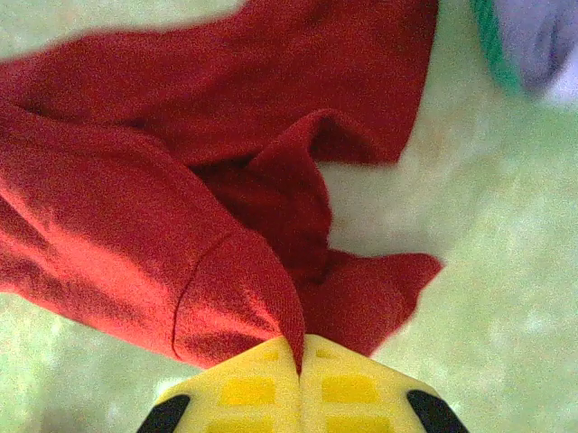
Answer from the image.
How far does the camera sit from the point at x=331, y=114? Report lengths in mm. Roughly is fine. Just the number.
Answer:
239
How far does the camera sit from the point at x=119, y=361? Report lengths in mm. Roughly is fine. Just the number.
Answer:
281
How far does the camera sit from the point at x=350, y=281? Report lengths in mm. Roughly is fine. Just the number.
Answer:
212
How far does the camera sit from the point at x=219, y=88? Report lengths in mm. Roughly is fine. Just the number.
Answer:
260
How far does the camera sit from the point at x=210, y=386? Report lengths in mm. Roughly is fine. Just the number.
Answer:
67
